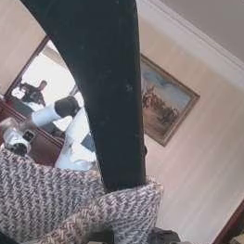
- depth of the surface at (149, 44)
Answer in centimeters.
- 365.4 centimeters
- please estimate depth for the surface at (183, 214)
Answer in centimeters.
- 360.6 centimeters
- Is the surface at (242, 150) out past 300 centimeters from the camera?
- Yes
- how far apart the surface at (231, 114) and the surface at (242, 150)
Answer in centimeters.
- 38.3 centimeters
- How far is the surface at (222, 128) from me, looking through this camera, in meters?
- 3.671 meters
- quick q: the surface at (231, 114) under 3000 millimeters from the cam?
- No
